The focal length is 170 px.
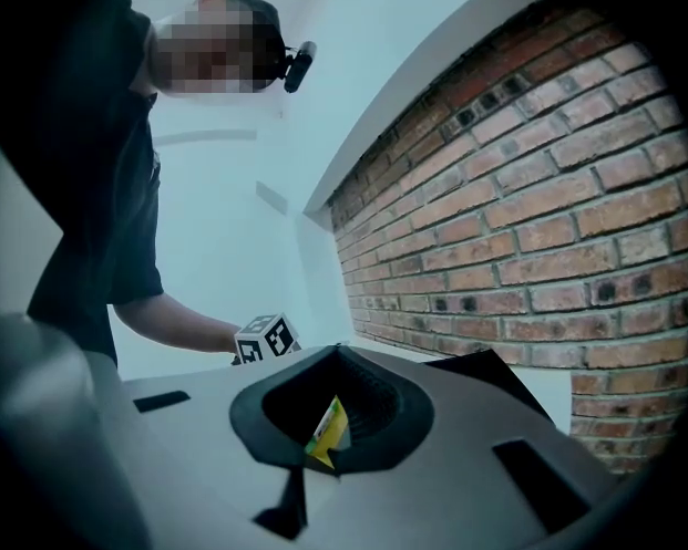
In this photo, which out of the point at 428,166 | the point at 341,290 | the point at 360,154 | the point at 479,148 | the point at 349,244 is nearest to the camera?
the point at 479,148

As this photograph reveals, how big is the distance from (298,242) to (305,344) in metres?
0.539

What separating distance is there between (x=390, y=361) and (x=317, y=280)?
75.9 centimetres

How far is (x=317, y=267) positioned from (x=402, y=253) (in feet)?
1.518

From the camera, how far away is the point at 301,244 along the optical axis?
2.694ft

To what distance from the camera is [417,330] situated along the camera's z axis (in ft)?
1.630

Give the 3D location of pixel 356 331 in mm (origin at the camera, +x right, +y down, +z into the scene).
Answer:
(63, 293, 841)

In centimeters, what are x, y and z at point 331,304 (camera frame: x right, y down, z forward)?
(-6.2, 15.3, 84.0)

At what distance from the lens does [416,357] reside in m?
0.446

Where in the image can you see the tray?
(324, 433)

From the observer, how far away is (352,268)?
77.9 cm

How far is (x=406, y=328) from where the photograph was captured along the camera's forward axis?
539 millimetres

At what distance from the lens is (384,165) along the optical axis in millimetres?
486

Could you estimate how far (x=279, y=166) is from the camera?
82.1 cm

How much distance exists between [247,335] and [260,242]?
2.551 ft

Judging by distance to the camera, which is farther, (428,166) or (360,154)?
(360,154)

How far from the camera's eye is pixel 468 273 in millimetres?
337

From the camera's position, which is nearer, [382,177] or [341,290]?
[382,177]
